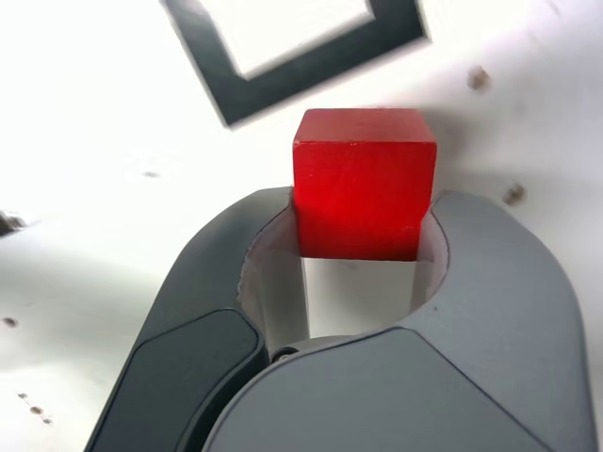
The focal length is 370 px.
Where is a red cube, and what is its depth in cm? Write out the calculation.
Position in the image: (363, 160)
Edges: (294, 184), (431, 184)
Span in the image = 431 - 294 = 137 px
Actual span ≈ 3.8 cm
Distance from the camera = focal length × actual span / span in the image = 370 × 3.8 / 137 = 10.3 cm
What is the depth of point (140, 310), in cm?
25.3
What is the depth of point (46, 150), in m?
0.205
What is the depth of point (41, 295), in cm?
26.6
